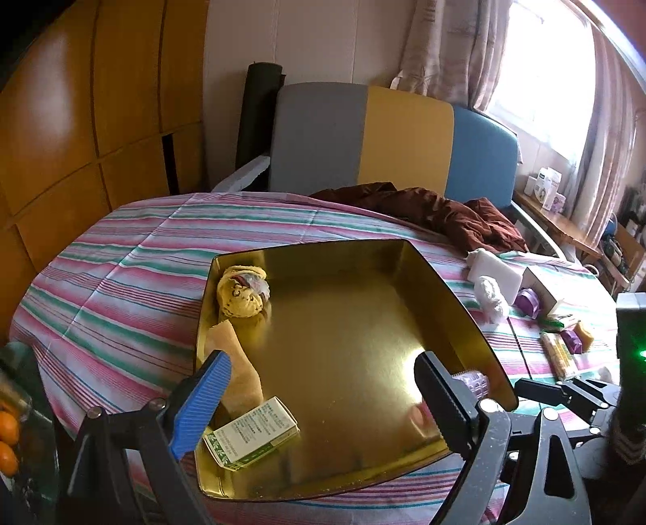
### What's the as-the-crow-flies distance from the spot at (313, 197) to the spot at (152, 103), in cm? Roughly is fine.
83 centimeters

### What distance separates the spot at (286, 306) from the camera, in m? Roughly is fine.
0.31 meters

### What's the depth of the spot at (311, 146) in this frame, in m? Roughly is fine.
0.91 meters

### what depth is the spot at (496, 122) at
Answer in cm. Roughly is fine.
78 centimeters

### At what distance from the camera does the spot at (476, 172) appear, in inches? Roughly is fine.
34 inches

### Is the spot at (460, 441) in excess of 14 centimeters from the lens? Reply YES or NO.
NO

